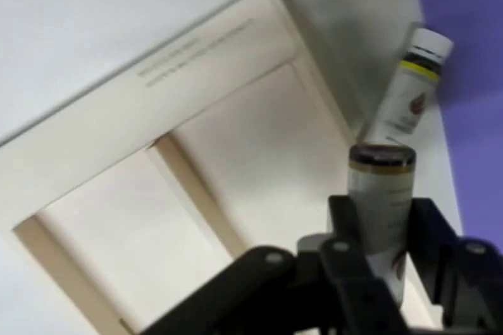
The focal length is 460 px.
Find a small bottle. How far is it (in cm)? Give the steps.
Position in the image: (416, 78)
Edges: (390, 82), (430, 100)
Span in the image = √((430 - 390)² + (100 - 82)²) = 44 px
Real span ≈ 2.4 cm
Depth = focal length · real span / span in the image = 460 · 2.4 / 44 = 25.1 cm
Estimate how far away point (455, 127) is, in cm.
28.5
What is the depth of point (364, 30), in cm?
26.2
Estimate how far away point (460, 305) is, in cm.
11.8
